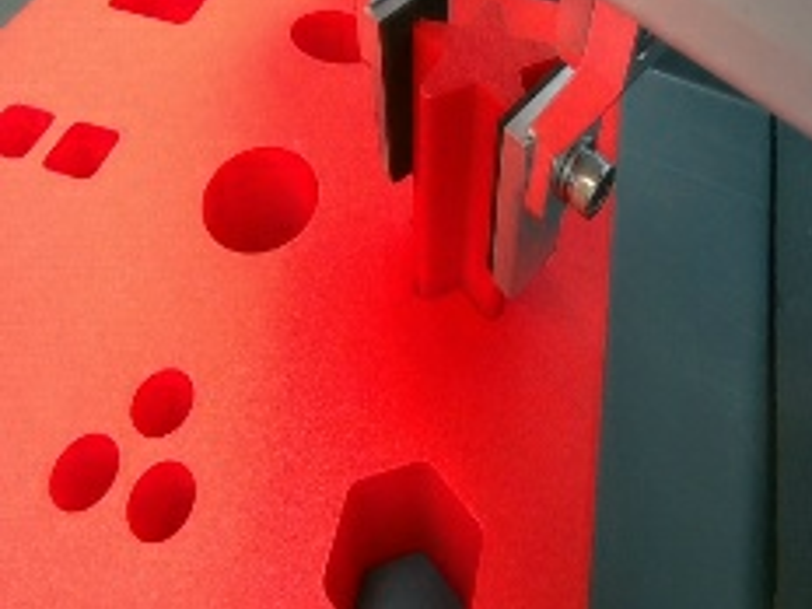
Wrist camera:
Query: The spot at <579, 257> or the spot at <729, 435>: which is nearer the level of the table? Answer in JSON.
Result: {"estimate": "spot at <729, 435>"}
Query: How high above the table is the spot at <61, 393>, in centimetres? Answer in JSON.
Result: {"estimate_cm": 4.9}
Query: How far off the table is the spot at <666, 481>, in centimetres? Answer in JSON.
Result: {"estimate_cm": 0.0}
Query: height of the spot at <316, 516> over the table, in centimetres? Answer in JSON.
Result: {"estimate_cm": 4.9}
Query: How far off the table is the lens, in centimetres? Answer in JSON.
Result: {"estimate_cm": 17.2}
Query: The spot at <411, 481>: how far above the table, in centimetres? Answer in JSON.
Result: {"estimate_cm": 4.2}
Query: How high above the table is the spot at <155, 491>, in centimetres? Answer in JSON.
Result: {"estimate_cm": 4.4}
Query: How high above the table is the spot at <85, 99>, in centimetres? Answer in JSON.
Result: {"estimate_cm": 4.9}
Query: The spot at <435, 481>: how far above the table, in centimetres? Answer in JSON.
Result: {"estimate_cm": 4.5}
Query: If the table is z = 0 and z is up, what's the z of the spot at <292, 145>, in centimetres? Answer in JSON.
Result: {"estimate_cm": 4.9}
